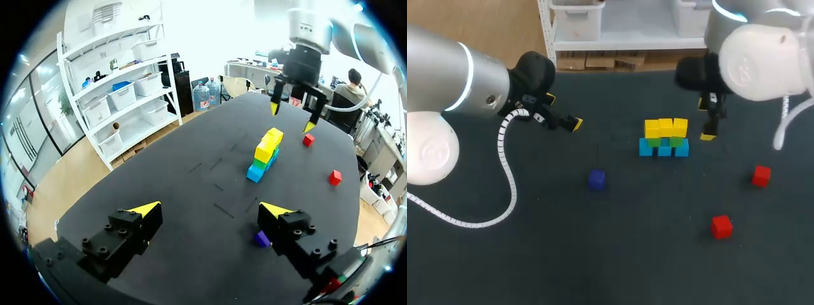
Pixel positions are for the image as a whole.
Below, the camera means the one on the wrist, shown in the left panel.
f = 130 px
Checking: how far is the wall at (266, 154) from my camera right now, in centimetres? 24.3 centimetres
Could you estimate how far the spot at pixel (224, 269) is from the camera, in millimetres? 168 millimetres
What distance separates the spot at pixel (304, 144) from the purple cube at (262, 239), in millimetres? 358 millimetres
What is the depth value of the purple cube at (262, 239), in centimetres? 17.9 centimetres
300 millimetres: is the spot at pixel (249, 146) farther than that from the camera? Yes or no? yes
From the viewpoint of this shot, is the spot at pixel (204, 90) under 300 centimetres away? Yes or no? yes
